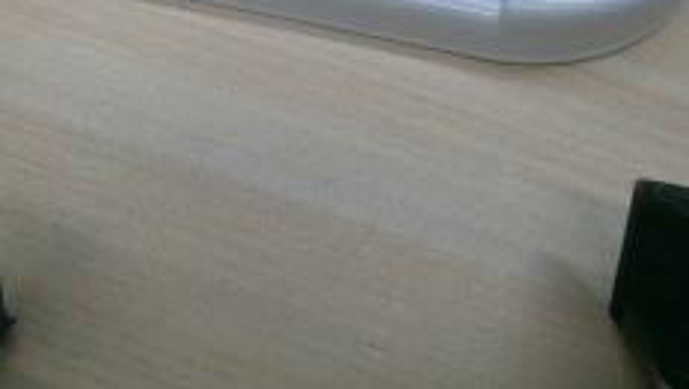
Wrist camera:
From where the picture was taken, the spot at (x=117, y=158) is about 10 cm away.
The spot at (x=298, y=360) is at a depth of 10 cm.
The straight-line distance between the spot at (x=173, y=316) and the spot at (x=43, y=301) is 2 cm.
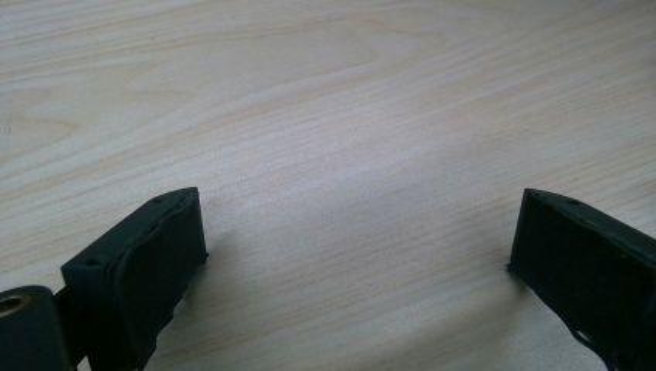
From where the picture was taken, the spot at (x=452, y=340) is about 9 cm away.
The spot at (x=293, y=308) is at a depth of 9 cm.
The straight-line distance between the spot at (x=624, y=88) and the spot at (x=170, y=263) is 16 cm.
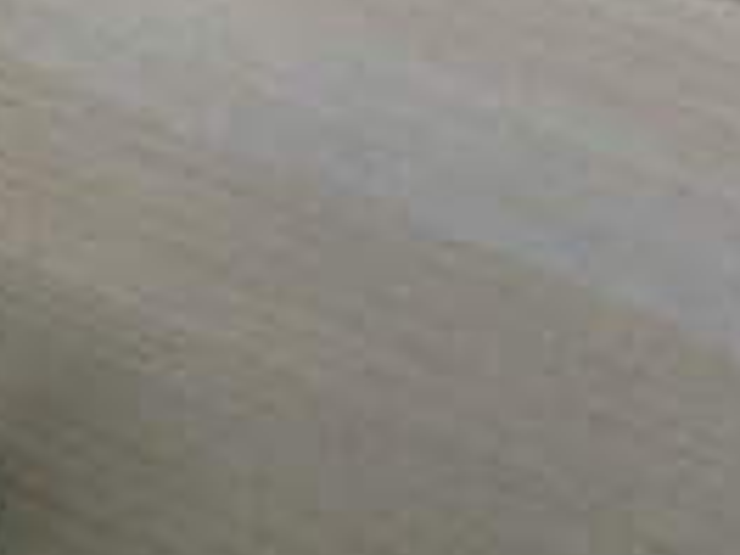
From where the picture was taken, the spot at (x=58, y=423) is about 10 cm away.
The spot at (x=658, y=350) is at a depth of 10 cm.
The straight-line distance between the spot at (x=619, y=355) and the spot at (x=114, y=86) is 5 cm.
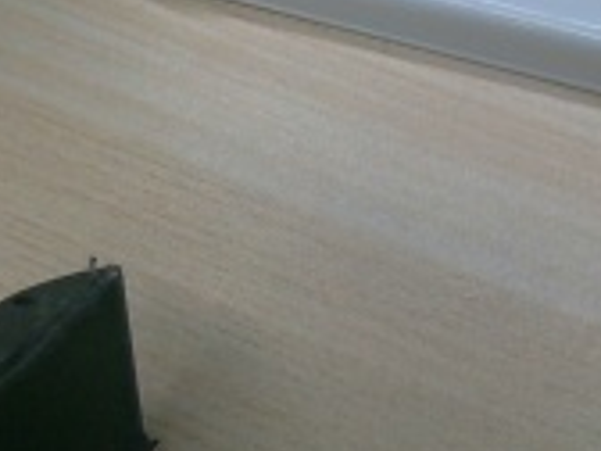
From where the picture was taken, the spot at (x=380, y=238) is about 11 cm away.
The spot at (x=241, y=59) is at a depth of 13 cm.
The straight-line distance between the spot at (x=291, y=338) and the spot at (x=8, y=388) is 4 cm.
